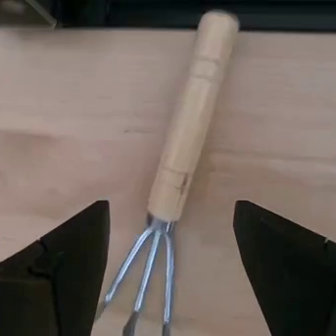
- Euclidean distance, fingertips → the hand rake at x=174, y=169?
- About 0.043 m straight-line.
